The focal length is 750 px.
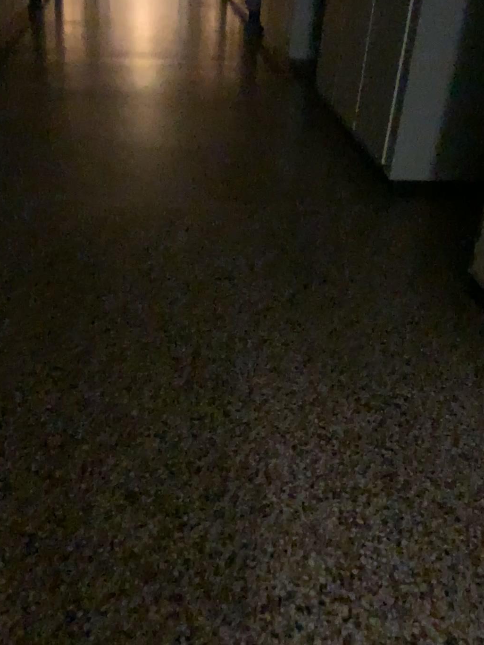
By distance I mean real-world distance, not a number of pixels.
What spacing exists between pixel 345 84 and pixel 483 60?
47.5 inches

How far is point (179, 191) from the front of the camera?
3.94 m

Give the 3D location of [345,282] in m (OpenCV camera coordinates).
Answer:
(0.42, -0.16, 3.11)

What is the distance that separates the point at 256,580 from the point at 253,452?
0.47m

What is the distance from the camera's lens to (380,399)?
2395 mm

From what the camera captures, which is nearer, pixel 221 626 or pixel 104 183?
pixel 221 626

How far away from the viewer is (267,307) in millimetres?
2867

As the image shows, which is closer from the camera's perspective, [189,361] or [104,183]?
[189,361]

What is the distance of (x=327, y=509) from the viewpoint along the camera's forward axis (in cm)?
194

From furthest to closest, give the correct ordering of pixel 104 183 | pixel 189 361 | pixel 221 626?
pixel 104 183 → pixel 189 361 → pixel 221 626

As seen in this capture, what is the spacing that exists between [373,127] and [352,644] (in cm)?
324

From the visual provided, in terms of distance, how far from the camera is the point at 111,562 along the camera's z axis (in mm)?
1725

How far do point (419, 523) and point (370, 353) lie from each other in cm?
82

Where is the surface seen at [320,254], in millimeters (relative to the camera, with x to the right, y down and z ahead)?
(348, -300, 3352)

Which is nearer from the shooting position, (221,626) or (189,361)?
(221,626)

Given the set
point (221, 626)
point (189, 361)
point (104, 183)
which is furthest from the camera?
point (104, 183)

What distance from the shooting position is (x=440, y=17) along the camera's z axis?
364cm

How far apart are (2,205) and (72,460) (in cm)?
194

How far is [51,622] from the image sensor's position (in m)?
1.57

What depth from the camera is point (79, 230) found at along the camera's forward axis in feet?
11.2

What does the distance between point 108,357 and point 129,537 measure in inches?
32.2

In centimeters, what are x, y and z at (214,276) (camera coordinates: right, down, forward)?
(-11, -19, 308)

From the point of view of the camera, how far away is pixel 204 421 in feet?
7.34
